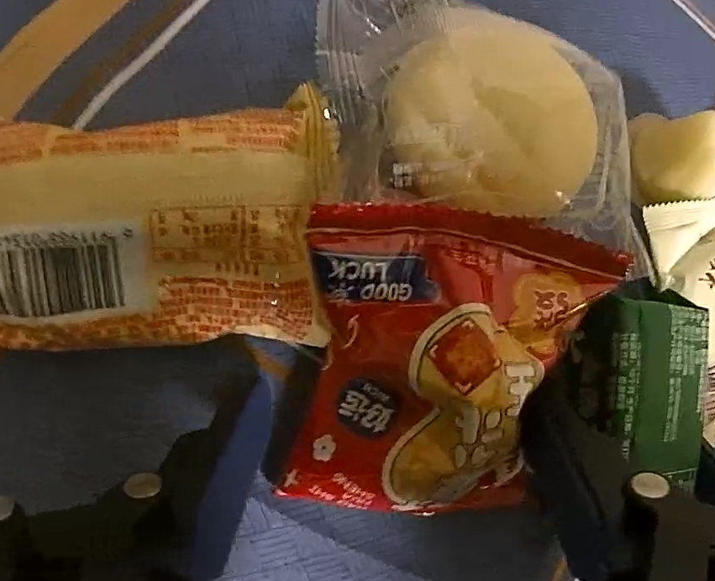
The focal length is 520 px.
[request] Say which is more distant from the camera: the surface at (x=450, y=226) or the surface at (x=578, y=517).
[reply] the surface at (x=450, y=226)
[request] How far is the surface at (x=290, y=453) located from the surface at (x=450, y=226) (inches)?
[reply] about 3 inches
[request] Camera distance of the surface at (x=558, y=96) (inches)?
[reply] about 5 inches
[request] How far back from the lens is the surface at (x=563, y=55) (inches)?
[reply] about 5 inches
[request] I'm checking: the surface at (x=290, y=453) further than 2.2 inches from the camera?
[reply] yes
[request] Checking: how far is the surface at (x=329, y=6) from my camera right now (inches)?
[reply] about 5 inches
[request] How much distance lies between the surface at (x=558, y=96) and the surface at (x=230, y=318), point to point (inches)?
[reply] about 4 inches
